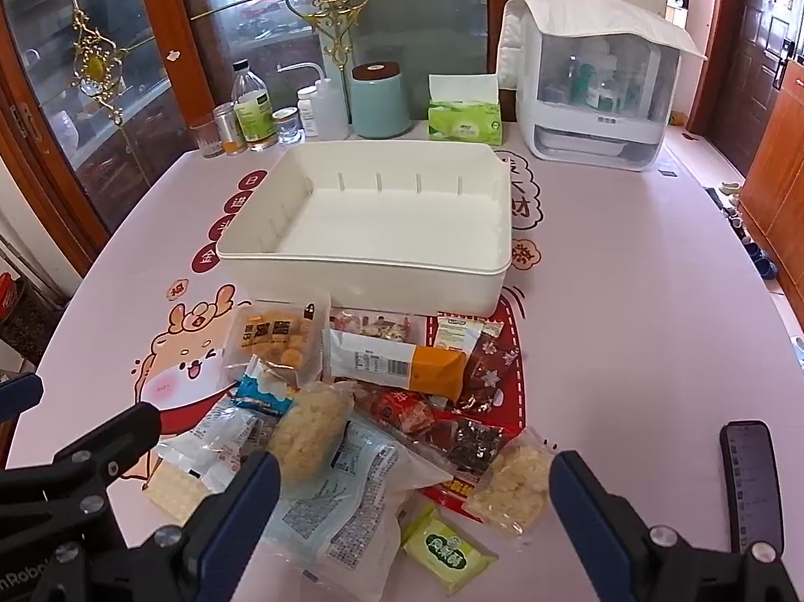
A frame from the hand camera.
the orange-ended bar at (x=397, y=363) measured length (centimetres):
12.3
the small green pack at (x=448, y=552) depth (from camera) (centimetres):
27.6
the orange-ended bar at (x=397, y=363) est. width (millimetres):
39
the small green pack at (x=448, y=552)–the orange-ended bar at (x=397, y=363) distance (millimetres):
161
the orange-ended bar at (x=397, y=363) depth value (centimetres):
33.1
